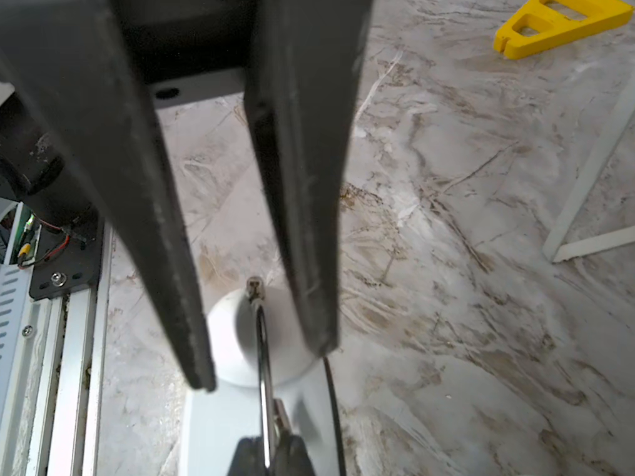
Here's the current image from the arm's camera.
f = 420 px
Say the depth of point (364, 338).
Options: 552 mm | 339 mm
339 mm
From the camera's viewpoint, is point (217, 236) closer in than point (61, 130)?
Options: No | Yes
No
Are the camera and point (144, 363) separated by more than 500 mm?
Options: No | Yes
No
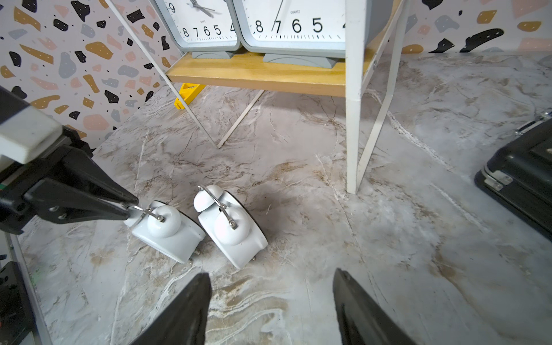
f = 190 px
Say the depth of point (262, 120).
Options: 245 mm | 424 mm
424 mm
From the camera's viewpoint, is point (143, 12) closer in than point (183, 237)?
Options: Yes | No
No
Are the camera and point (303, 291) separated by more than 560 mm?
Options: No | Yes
No
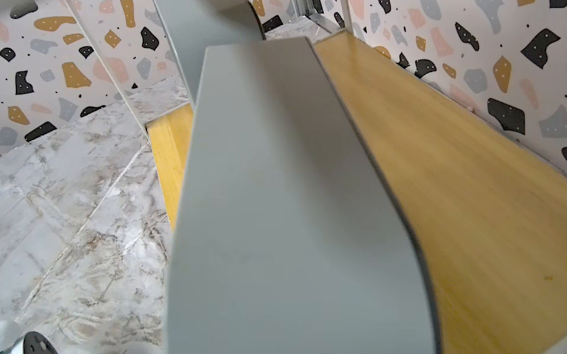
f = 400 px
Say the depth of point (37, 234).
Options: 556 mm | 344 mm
556 mm
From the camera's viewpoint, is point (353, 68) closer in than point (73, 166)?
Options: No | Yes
Yes
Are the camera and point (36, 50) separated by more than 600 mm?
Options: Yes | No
Yes
